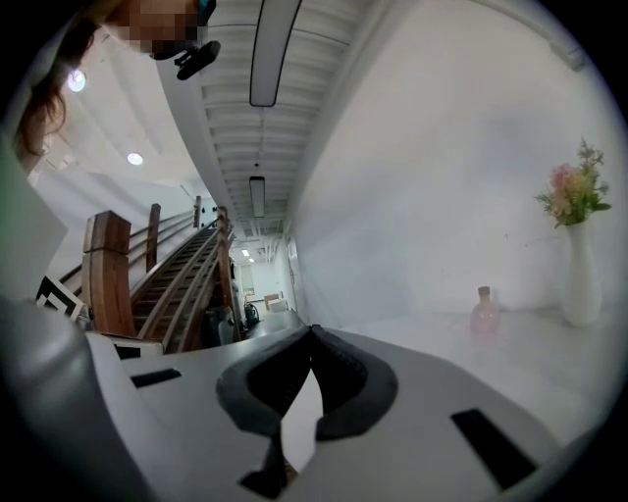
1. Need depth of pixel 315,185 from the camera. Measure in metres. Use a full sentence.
The camera is separated from pixel 315,185 by 1.480 metres.
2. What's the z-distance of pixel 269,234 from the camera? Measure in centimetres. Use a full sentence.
The range from the camera to pixel 269,234 is 396.8 centimetres.
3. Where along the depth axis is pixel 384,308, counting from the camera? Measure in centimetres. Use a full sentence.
Relative to the camera, pixel 384,308 sits at a depth of 74.6 centimetres.
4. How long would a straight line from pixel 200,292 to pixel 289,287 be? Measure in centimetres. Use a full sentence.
The actual distance between pixel 200,292 and pixel 289,287 is close to 253.6 centimetres.
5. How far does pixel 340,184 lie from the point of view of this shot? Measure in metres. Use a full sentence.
Pixel 340,184 is at a depth of 1.033 metres.
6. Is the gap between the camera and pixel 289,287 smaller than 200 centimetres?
No
